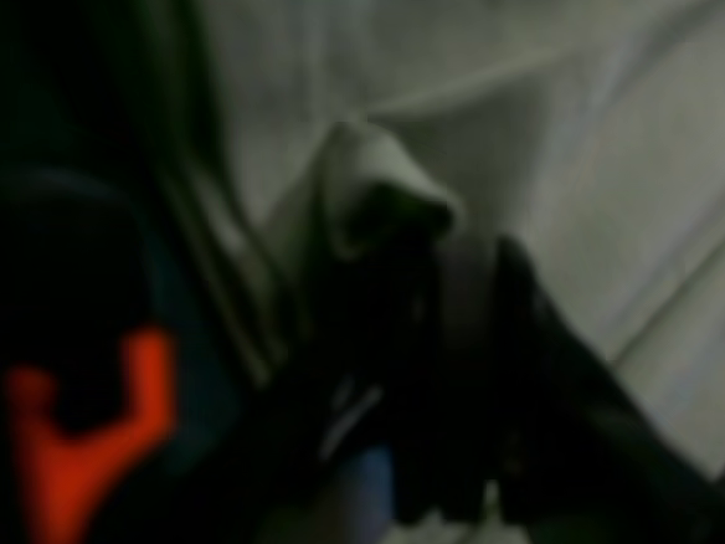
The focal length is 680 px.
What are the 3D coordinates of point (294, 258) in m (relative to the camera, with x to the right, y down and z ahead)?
(-0.011, -0.002, 0.118)

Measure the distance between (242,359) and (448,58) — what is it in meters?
0.07

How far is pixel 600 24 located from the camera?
16.1cm

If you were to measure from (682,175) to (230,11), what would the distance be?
13.7 centimetres

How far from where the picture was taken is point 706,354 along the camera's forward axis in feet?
0.66

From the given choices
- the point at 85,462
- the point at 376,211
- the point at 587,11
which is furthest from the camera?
the point at 587,11

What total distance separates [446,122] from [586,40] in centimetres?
5.0

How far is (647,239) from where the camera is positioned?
0.580ft

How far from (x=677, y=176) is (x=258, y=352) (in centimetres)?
13.3

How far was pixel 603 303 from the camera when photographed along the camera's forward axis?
0.549 feet

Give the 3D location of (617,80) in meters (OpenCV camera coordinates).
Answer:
(0.064, -0.048, 0.166)

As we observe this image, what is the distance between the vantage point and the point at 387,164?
117 millimetres

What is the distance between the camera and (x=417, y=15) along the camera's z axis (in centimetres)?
13.1

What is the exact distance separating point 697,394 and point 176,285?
16.3 centimetres

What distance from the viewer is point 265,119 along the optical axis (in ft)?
0.37

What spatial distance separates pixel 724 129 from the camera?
19.8cm

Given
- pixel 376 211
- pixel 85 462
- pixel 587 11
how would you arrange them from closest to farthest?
pixel 85 462
pixel 376 211
pixel 587 11

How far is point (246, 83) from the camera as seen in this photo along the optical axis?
0.11 meters

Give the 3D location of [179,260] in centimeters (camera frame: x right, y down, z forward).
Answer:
(-2.7, -0.1, 10.8)

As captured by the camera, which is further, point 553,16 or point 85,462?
point 553,16

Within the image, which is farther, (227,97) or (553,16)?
(553,16)

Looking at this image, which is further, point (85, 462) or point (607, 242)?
point (607, 242)
